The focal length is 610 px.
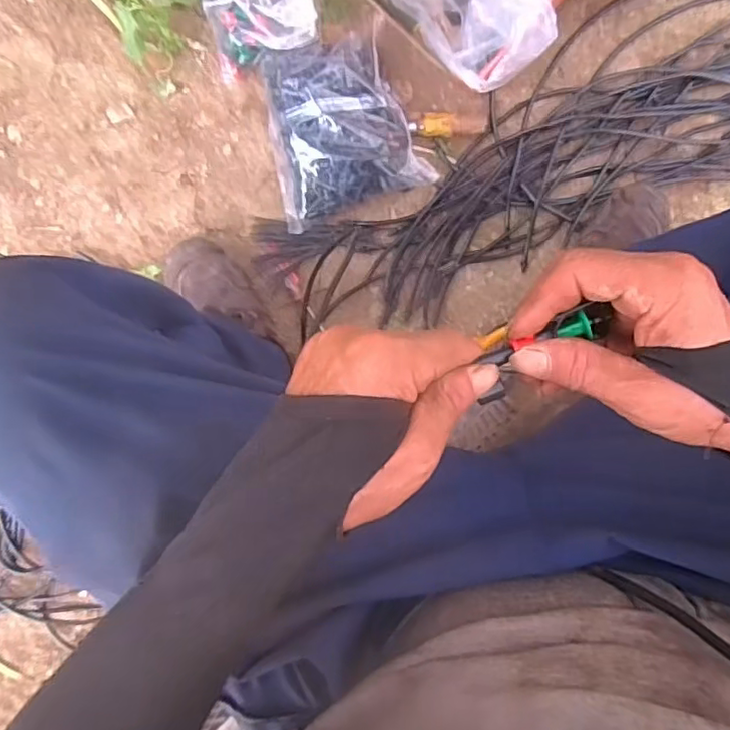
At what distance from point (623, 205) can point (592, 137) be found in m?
0.10

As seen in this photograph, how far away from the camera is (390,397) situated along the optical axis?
23.9 centimetres

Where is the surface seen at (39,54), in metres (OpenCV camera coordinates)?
(-0.409, -0.395, 0.805)

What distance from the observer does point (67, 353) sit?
0.33m

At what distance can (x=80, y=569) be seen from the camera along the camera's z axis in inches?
13.33

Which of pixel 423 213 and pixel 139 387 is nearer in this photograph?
pixel 139 387

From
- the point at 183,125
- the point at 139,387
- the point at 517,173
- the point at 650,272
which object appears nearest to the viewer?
the point at 650,272

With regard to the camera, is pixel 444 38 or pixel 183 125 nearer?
pixel 444 38

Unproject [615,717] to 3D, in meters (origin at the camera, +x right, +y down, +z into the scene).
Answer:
(0.105, 0.147, 0.246)

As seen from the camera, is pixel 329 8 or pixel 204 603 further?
pixel 329 8

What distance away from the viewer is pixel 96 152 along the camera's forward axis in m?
0.81

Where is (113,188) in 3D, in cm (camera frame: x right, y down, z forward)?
(-31.8, -22.8, 80.5)

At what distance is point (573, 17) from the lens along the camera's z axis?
2.295 feet

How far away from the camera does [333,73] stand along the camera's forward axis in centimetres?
70.0

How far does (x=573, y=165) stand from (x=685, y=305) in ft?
1.79

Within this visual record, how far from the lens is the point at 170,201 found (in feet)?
2.62

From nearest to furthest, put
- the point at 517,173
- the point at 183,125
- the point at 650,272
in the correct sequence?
the point at 650,272 < the point at 517,173 < the point at 183,125

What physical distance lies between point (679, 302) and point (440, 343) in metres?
0.10

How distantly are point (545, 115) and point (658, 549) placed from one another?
1.824 feet

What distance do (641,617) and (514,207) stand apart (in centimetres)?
54.9

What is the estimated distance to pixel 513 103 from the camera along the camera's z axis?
2.393ft

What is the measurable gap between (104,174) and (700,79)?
75.2 cm

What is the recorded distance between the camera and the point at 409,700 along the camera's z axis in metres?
0.30
